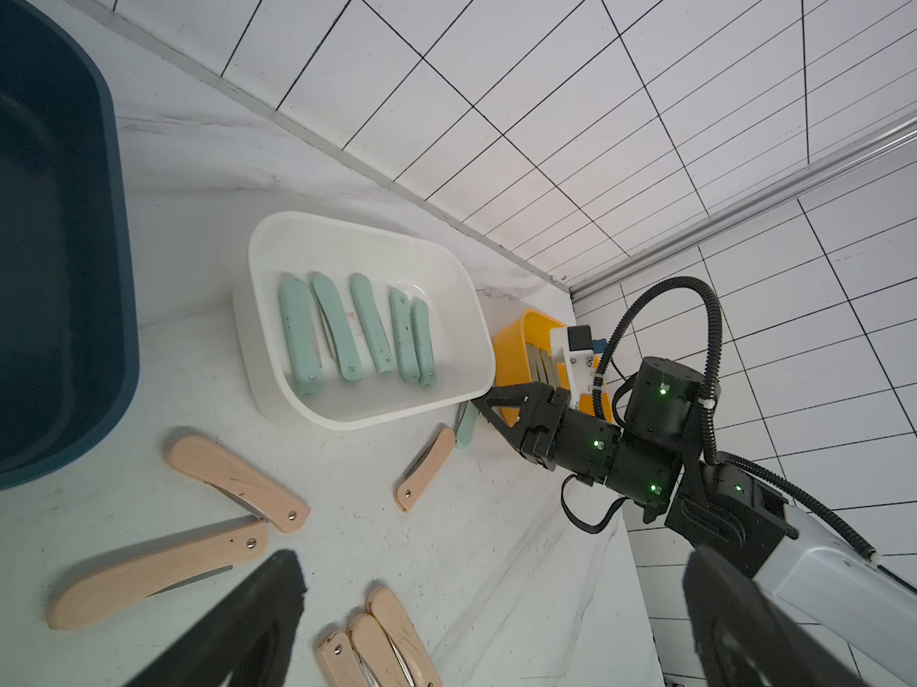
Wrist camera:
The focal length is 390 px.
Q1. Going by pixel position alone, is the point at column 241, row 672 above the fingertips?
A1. no

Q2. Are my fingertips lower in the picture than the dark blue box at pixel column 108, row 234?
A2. yes

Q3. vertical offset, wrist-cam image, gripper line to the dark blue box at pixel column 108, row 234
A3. up 4.1 cm

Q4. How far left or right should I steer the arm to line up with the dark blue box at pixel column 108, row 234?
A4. left 20.4 cm

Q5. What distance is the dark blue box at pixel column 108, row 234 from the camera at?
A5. 21.4 cm

